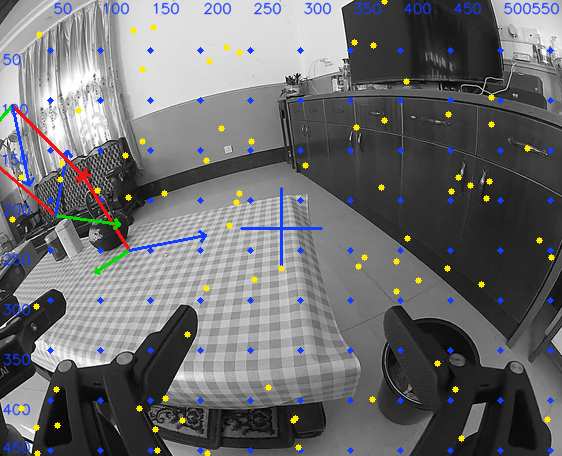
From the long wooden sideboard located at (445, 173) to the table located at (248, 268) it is thirty-one inches.
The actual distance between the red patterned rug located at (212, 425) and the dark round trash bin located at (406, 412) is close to nineteen inches.
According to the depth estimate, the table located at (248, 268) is seventeen inches from the camera.
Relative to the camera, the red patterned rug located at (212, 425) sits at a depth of seventeen inches.
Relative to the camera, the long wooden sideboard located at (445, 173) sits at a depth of twenty-nine inches.
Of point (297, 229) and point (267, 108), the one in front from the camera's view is point (297, 229).
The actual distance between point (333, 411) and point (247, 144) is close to one hundred nine inches.
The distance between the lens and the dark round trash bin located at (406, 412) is fifteen inches.
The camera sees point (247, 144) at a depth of one hundred nine inches.
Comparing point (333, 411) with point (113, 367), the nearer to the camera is point (113, 367).
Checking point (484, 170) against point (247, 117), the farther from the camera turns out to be point (247, 117).
